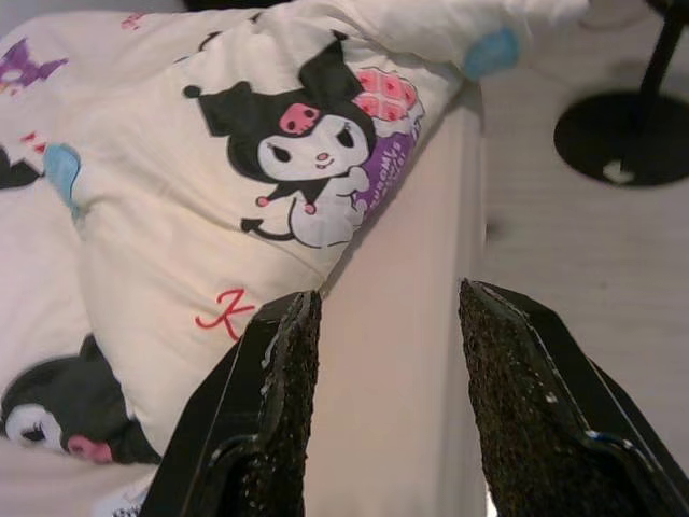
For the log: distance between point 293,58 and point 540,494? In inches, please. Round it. 18
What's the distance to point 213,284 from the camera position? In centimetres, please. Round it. 35
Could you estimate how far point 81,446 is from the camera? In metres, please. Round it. 0.34
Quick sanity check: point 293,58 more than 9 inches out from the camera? yes
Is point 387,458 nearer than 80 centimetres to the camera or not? yes
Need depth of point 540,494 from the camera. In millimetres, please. 67
